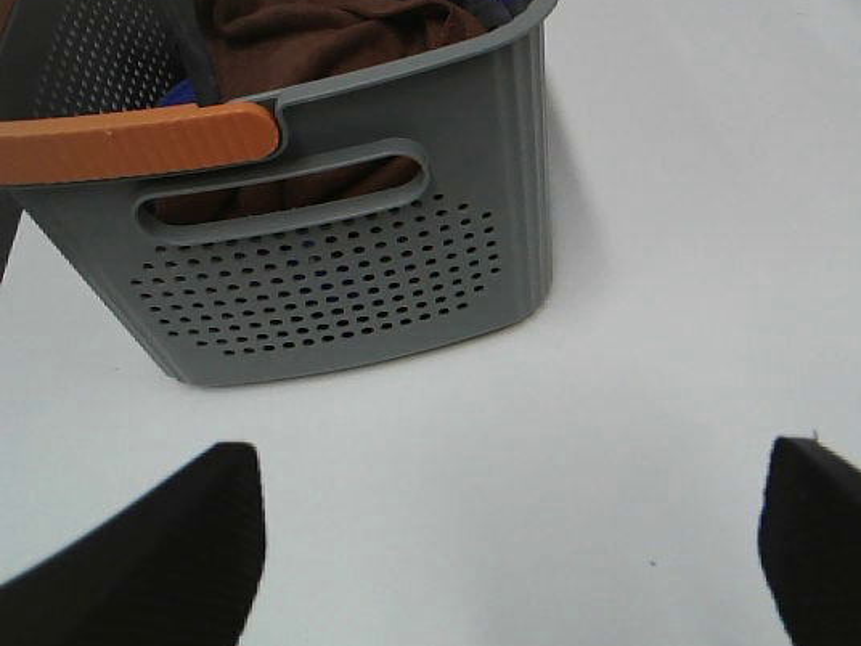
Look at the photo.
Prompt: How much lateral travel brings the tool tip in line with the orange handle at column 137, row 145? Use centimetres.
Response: 13.6 centimetres left

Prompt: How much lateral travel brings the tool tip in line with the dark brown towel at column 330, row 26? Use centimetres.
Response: 9.8 centimetres left

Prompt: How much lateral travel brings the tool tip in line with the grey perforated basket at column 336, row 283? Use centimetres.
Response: 8.1 centimetres left

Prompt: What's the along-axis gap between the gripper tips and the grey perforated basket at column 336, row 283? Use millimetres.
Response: ~262 millimetres

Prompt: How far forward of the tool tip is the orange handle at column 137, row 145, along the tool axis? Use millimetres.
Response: ~196 millimetres

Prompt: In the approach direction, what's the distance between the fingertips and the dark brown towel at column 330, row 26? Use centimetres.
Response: ~38.0 centimetres

